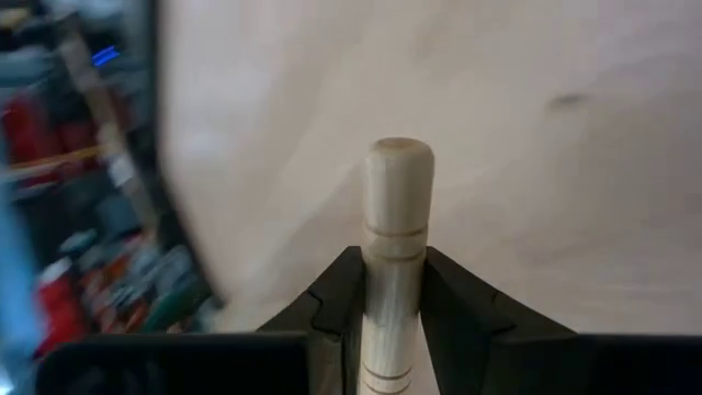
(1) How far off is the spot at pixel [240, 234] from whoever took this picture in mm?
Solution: Its depth is about 465 mm.
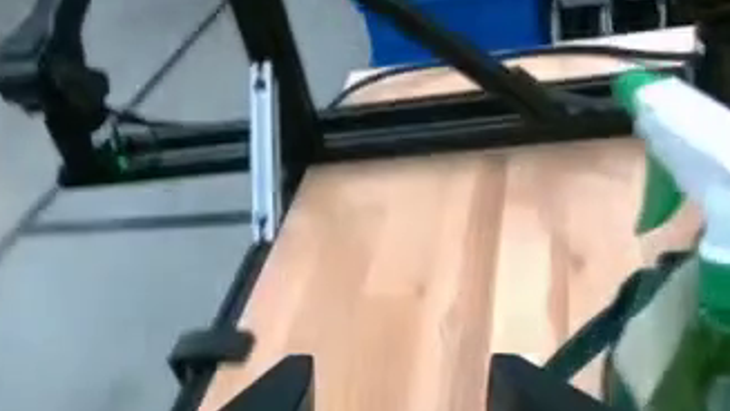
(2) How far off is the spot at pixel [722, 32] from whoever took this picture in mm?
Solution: Its depth is about 548 mm.
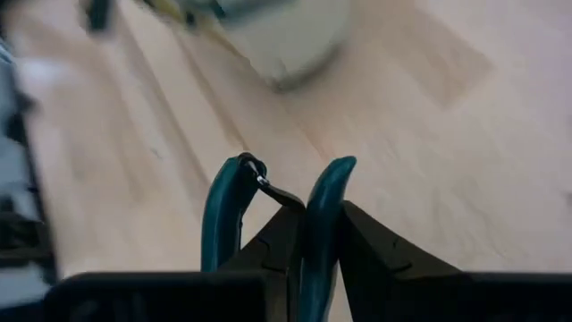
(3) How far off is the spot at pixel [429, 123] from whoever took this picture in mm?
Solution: Its depth is about 209 mm.
